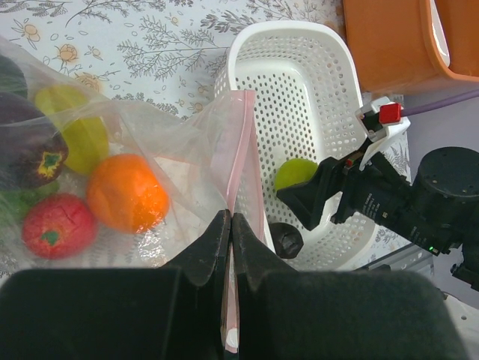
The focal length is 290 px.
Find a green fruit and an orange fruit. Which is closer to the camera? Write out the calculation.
Green fruit: pixel (296, 172), depth ≈ 43.0 cm
Orange fruit: pixel (127, 198), depth ≈ 28.2 cm
Compare the depths: 28.2 < 43.0
Closer to the camera: orange fruit
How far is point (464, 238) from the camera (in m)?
0.277
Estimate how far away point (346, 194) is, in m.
0.350
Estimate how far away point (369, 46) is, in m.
0.520
